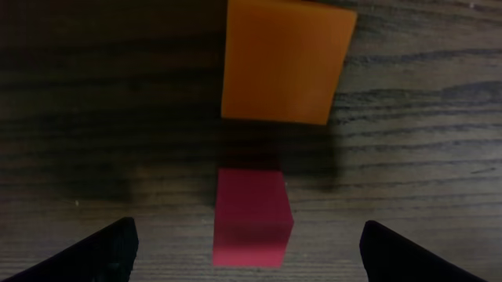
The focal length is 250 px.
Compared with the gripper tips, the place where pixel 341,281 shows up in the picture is lower.
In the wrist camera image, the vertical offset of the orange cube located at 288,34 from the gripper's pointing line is 72 mm up.
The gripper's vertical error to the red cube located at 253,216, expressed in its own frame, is 15 mm up.
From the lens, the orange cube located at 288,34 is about 51 mm away.
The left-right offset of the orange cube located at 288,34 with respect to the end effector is 9 mm to the right.
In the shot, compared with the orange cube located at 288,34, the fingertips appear lower.
